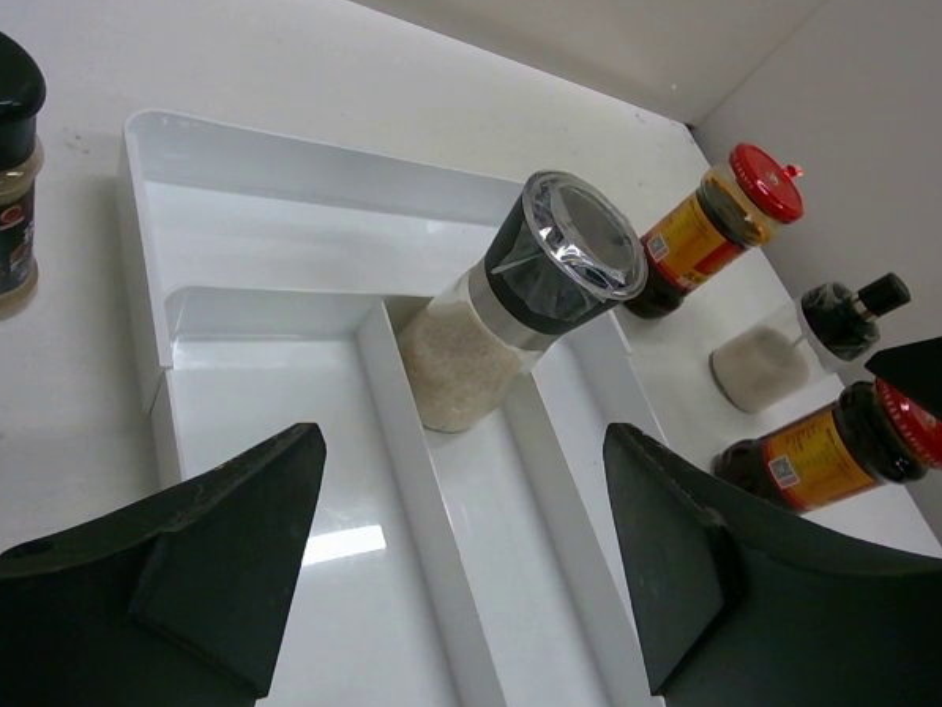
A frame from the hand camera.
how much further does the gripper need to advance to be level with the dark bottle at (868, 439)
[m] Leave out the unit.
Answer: 0.111
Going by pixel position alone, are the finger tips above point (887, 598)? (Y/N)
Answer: Y
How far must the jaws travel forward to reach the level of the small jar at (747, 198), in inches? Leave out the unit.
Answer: 10.2
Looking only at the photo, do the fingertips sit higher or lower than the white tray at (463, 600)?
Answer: higher
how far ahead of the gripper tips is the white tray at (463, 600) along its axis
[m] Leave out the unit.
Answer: 0.006
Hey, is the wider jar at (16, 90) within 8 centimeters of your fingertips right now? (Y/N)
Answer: N
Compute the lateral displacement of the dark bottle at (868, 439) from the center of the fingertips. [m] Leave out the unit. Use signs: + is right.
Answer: 0.230
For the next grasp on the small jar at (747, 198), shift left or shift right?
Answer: right
